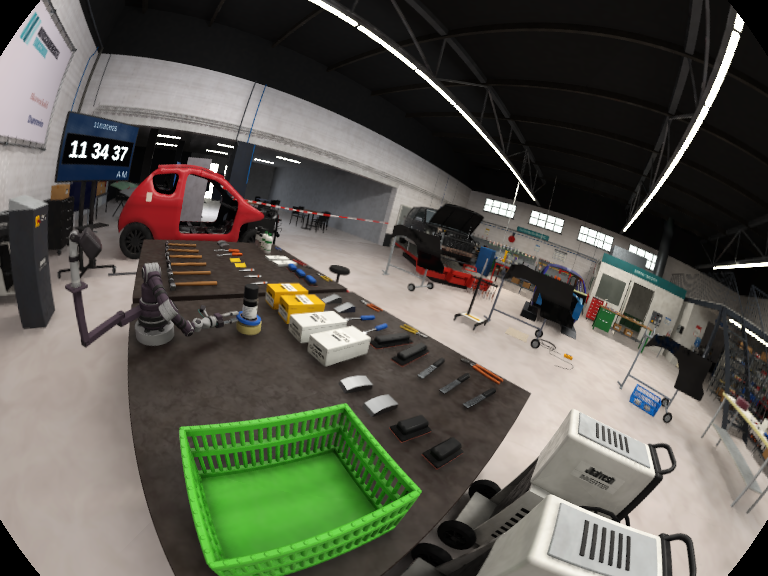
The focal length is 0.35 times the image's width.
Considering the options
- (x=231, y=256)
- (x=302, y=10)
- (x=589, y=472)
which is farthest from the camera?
(x=302, y=10)

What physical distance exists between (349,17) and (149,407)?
16.143 ft

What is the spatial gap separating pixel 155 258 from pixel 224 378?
4.684ft

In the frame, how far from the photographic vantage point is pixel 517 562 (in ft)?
1.033

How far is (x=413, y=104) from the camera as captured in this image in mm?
8709

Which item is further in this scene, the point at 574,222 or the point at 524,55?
the point at 574,222

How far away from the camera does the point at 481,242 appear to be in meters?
15.606

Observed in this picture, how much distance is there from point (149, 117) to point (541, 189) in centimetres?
1733.2

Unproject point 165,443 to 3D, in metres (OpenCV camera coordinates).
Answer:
(-0.532, 0.379, 0.427)

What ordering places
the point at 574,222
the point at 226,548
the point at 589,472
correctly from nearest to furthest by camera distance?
the point at 226,548
the point at 589,472
the point at 574,222

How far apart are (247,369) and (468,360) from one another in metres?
1.034

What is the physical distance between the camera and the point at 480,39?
3847 millimetres

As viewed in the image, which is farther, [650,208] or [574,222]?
[574,222]

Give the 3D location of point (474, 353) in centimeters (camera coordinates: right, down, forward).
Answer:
(123.3, 89.3, 347.0)

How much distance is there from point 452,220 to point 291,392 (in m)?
7.559

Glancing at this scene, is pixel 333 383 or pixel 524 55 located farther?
pixel 524 55

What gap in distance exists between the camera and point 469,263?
742.4 cm

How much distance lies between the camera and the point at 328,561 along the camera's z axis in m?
0.319

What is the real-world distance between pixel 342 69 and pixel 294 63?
1.652 m

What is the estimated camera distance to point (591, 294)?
874.4cm

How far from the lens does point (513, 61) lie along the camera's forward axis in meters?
4.208

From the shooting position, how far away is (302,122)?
712.2cm

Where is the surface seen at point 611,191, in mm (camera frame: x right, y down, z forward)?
(10736, -4554, 8981)
